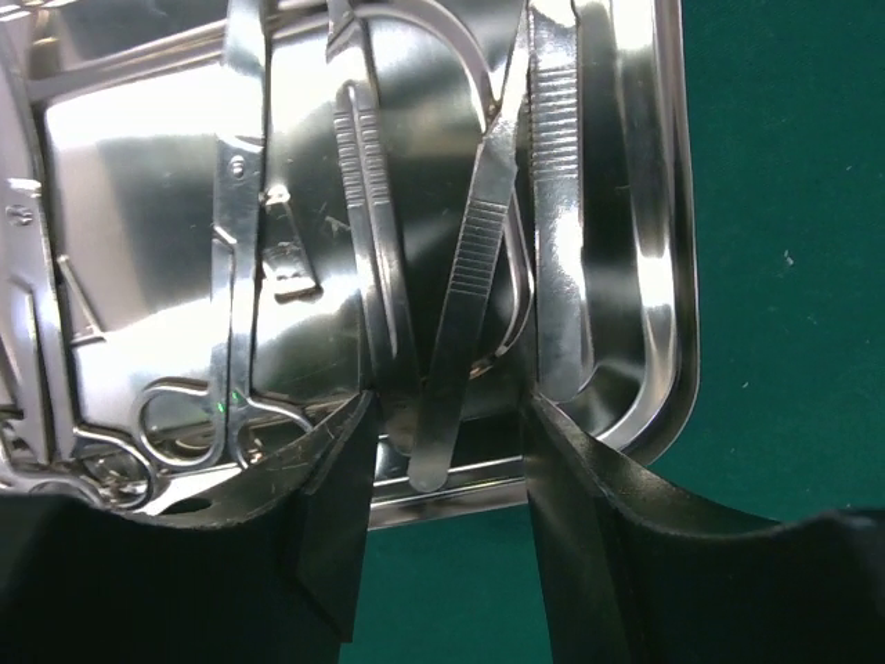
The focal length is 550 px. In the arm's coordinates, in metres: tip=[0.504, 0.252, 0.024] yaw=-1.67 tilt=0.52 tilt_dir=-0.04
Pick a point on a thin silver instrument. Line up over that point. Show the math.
Thin silver instrument: at (465, 305)
Spot straight below the gripper: (448, 406)
Error right in the image ≈ 0.005 m
Error up in the image ≈ 0.030 m
Image right, in the arm's axes = (cos(yaw), sin(yaw)) = (cos(-1.67), sin(-1.67)) = (-0.099, -0.995)
Image up, in the arm's axes = (-sin(yaw), cos(yaw)) = (0.995, -0.099)
Move = error right × image right + error up × image up = 0.005 × (-0.099, -0.995) + 0.030 × (0.995, -0.099) = (0.029, -0.008) m
Goal = tip + move = (0.504, 0.252) + (0.029, -0.008) = (0.533, 0.244) m
Length of the move = √(0.029² + (-0.008)²) = 0.030 m
Lined up to begin with (within 0.02 m)? 0.030 ≥ 0.02, so no
